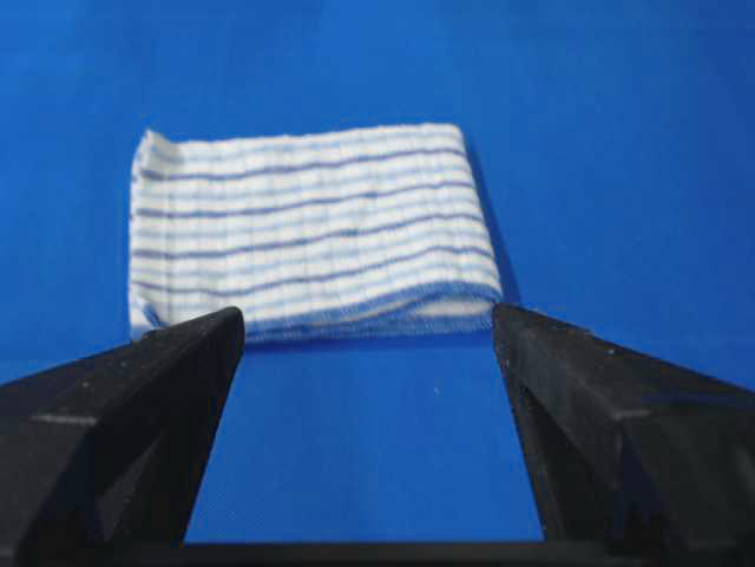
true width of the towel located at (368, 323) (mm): 177
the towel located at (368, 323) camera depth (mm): 348
